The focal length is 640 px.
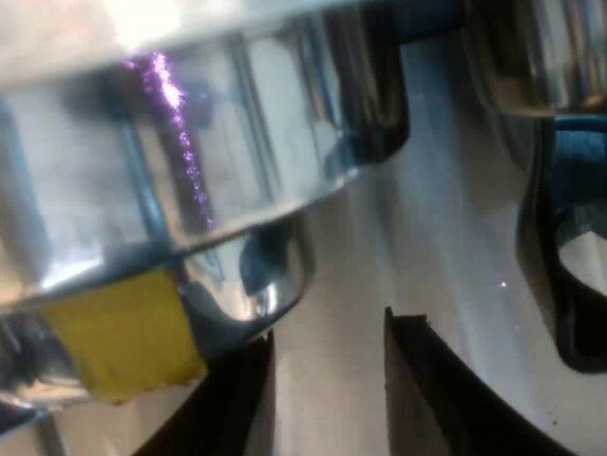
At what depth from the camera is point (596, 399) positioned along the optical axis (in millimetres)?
169

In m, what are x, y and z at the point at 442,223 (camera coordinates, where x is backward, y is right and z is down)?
(-0.160, 0.035, -0.001)

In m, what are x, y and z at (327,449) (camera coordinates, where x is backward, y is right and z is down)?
(-0.171, 0.006, 0.059)

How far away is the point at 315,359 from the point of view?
16.7 cm

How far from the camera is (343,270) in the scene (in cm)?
16.3

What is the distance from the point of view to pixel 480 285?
0.16m

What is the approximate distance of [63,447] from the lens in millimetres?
172

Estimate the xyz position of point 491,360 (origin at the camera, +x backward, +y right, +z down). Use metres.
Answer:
(-0.167, 0.049, 0.035)

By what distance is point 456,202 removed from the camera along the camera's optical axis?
6.26 inches

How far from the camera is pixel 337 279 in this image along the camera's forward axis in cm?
16.3

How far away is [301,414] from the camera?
16.9 cm

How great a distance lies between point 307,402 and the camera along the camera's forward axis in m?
0.17
